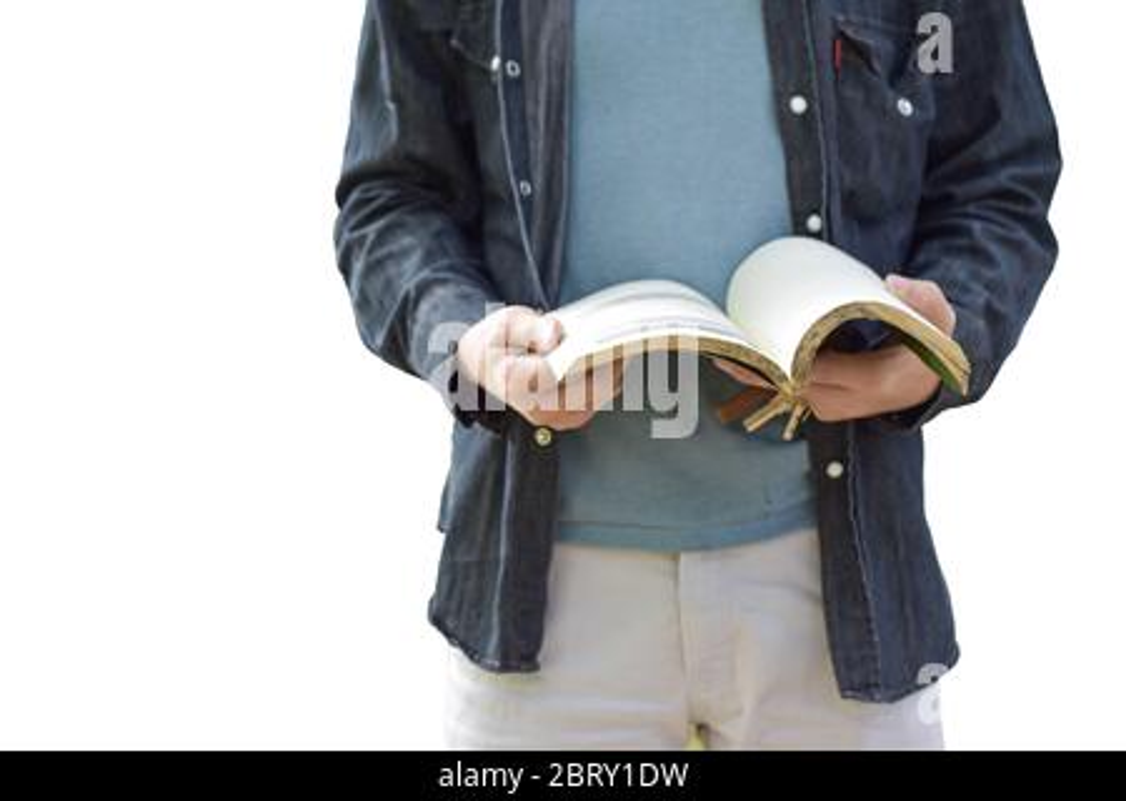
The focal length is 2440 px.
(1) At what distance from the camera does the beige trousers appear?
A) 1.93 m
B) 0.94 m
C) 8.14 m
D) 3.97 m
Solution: A
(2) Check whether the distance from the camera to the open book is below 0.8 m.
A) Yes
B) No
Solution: B
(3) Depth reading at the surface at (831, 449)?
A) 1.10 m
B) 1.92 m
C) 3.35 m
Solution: B
